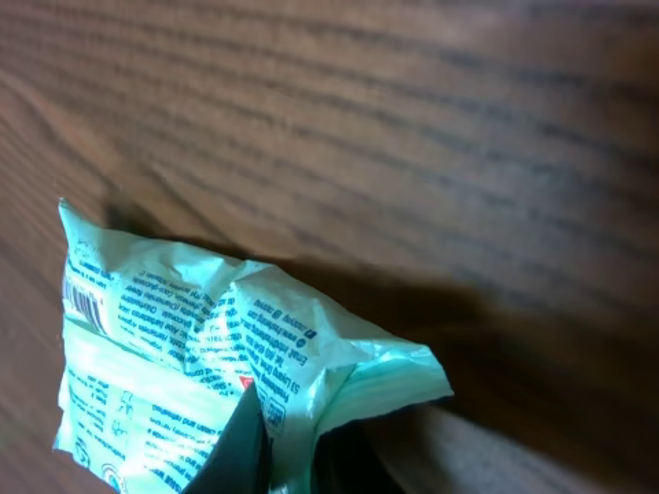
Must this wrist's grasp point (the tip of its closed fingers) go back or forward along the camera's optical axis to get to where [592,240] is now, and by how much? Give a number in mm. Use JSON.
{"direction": "back", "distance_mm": 17}

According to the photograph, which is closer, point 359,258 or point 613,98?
point 613,98

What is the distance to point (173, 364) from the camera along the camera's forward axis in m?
0.11

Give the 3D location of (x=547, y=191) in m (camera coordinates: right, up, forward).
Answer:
(0.037, 0.010, 0.080)

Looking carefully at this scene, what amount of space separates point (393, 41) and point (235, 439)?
0.251ft

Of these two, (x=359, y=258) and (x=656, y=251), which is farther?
(x=359, y=258)

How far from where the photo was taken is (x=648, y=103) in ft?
0.23

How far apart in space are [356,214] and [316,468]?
51 mm

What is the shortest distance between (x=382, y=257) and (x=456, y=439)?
0.138 feet

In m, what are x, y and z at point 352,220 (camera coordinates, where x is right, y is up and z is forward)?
(0.005, 0.006, 0.099)

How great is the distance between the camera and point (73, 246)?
0.12 m

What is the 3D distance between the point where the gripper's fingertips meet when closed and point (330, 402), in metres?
0.02

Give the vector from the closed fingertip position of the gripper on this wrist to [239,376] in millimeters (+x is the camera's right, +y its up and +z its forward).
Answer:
(-12, 5, 5)

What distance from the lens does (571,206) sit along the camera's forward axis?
78 mm

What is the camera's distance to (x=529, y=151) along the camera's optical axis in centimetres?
7.9

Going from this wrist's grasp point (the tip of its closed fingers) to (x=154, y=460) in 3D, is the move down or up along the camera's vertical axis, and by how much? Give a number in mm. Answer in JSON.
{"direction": "down", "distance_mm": 24}

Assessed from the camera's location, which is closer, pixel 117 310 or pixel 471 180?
pixel 471 180

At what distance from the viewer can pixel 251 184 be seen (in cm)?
11.0

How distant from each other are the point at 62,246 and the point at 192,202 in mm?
74

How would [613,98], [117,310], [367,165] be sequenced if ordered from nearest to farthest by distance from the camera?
[613,98] < [367,165] < [117,310]

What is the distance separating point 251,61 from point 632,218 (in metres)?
0.08

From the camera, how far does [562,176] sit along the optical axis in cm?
7.8

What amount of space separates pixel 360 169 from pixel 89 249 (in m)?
0.08

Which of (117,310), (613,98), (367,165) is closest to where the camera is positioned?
(613,98)

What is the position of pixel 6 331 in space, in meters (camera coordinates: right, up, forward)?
(-0.155, -0.041, 0.201)

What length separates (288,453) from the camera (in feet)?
0.25

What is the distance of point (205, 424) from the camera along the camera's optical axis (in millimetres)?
108
